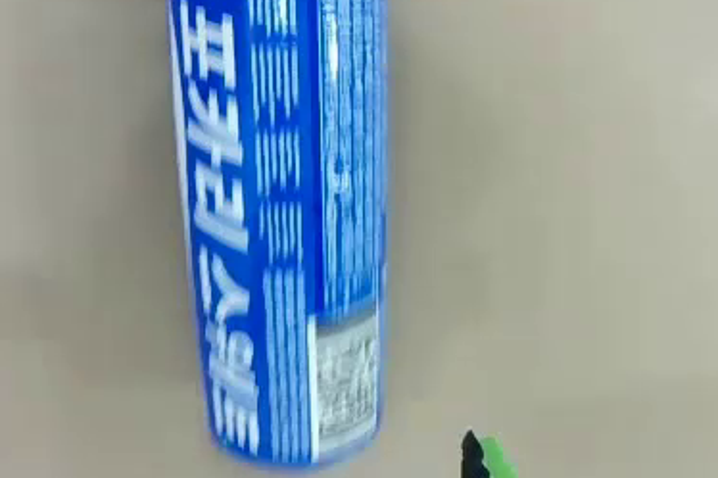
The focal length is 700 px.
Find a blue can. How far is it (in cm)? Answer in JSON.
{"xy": [277, 14], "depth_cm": 13.6}
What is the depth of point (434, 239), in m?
0.220
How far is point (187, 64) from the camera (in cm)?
14.9
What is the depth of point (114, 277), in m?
0.209
